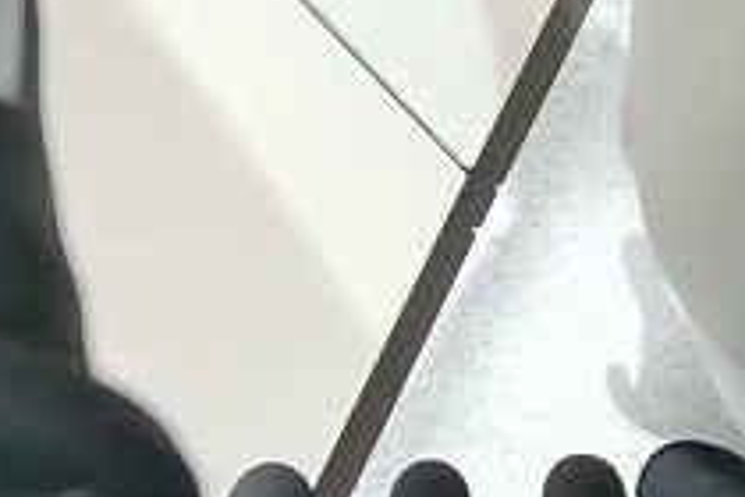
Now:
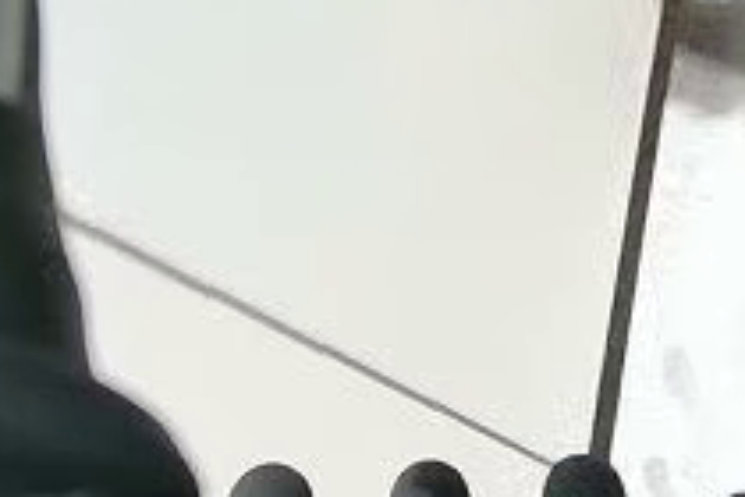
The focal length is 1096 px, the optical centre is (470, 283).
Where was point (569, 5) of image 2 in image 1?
out of view
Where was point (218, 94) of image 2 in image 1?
out of view
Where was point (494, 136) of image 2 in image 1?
out of view
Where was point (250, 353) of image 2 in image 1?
out of view
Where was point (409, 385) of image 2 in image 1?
out of view
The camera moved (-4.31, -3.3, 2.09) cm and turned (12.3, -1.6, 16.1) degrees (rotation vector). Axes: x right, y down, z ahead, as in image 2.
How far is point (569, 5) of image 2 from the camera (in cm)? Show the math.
In image 1: out of view, so can't triangulate
Depth ≈ 47.6 cm
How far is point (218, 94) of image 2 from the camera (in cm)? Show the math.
In image 1: out of view, so can't triangulate
Depth ≈ 28.8 cm
